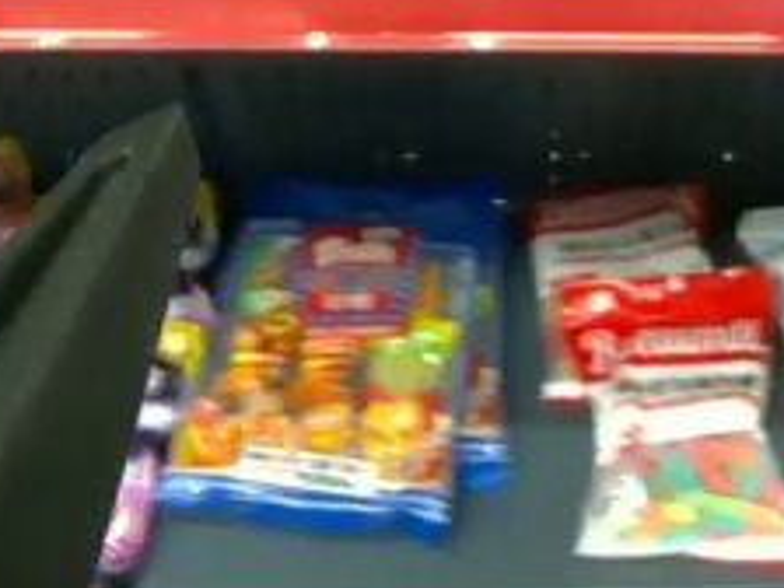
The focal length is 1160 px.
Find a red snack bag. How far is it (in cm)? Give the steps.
Pixel: (670, 337)
Endpoints: (672, 273), (696, 555)
Apparent span = sqrt((696 - 672)^2 + (555 - 273)^2) = 283 px
Real span ≈ 14.4 cm
Distance = focal length * real span / apparent span = 1160 * 14.4 / 283 = 59.0 cm
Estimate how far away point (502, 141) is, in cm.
66.6
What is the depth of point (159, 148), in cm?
11.6
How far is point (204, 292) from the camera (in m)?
0.623
